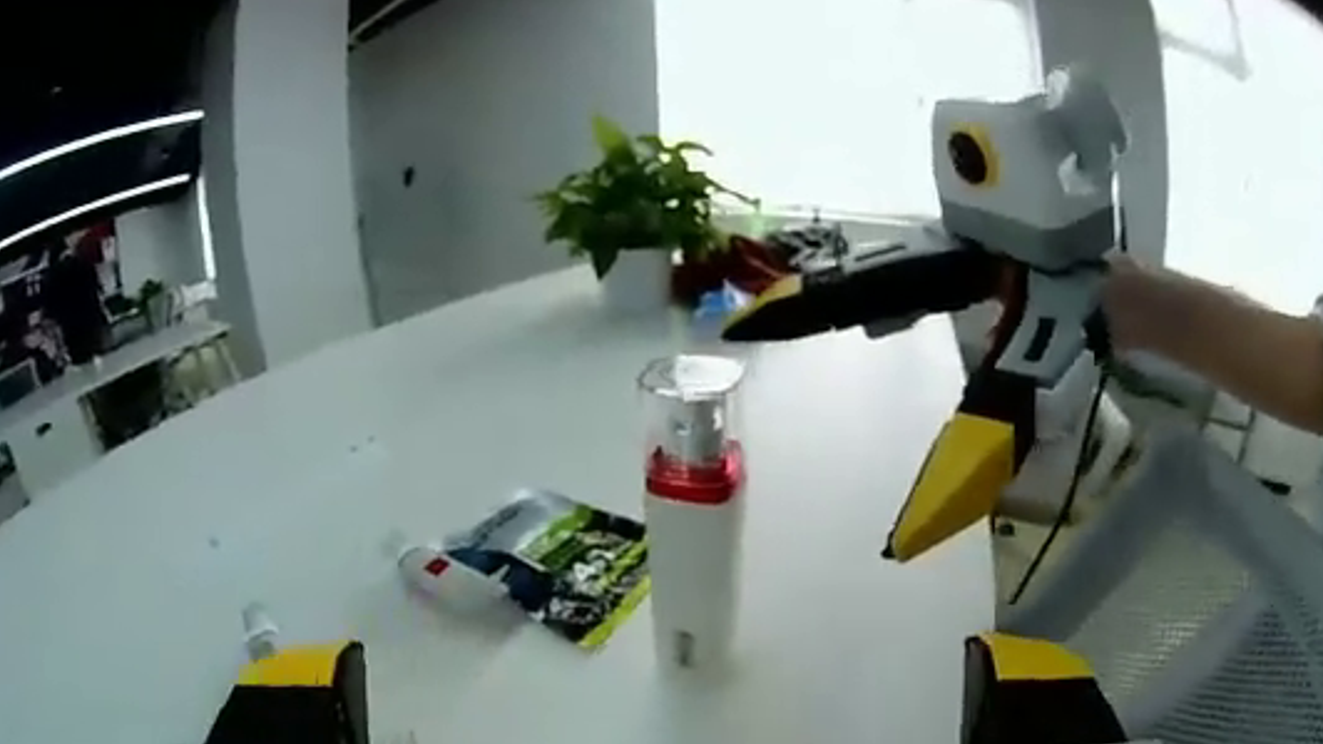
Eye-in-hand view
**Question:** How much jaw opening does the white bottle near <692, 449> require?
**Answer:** 0.040 m

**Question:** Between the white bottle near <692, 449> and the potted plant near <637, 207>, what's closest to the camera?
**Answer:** the white bottle

